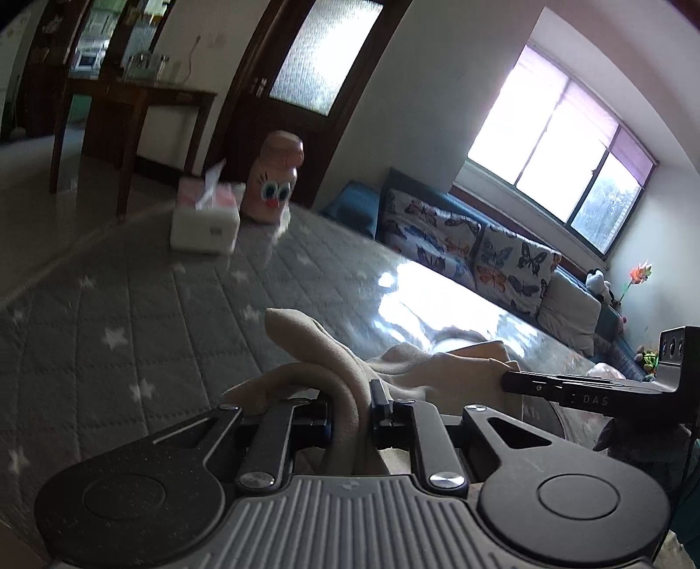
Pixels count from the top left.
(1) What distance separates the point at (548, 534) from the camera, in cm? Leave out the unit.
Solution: 4.0
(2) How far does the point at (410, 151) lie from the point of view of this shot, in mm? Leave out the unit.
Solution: 1847
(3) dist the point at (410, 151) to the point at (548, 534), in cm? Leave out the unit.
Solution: 210.2
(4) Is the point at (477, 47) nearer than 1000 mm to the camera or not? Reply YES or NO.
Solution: NO
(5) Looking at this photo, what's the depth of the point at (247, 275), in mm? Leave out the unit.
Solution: 382
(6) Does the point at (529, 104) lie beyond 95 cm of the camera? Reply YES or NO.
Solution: YES
